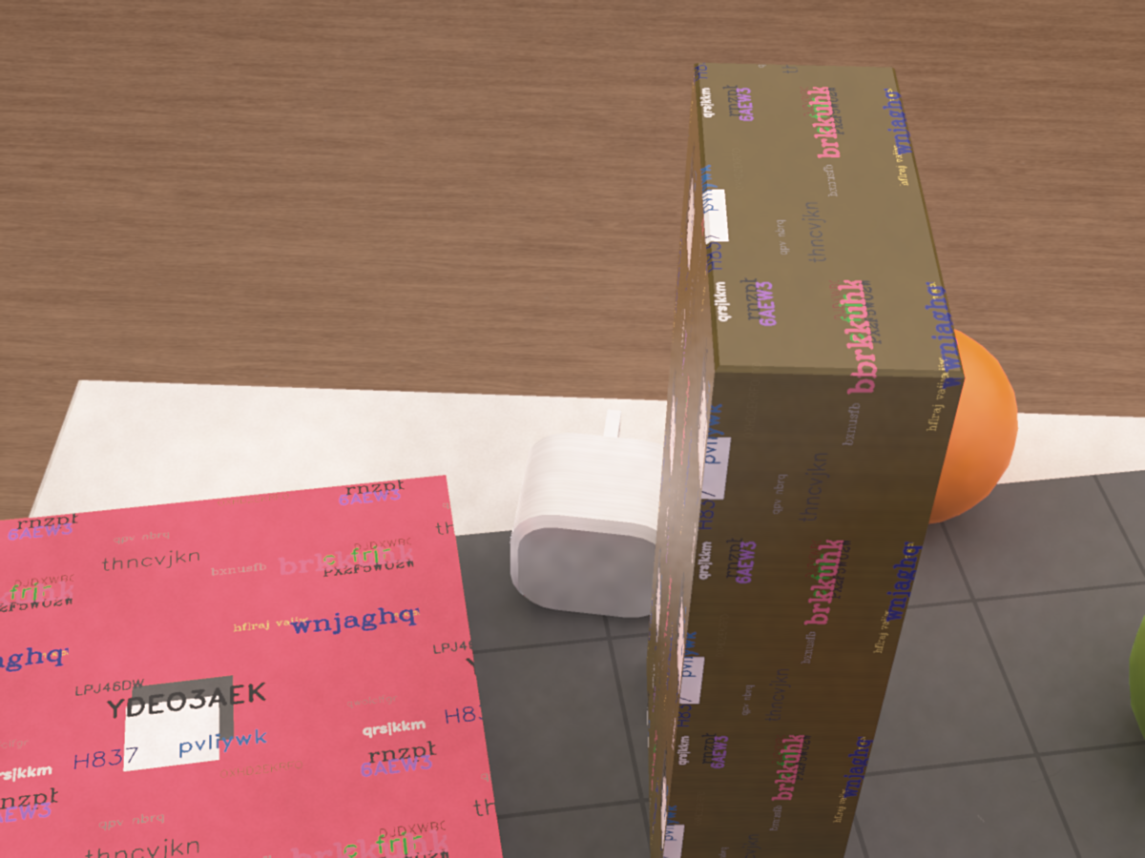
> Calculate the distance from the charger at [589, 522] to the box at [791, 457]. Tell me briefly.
From the charger at [589, 522] to the box at [791, 457] it is 174 millimetres.
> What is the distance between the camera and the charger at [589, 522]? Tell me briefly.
Relative to the camera, the charger at [589, 522] sits at a depth of 439 millimetres.
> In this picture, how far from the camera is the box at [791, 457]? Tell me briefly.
The box at [791, 457] lies at roughly 269 millimetres from the camera.
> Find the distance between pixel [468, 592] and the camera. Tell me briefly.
The z-distance from the camera to pixel [468, 592] is 471 millimetres.
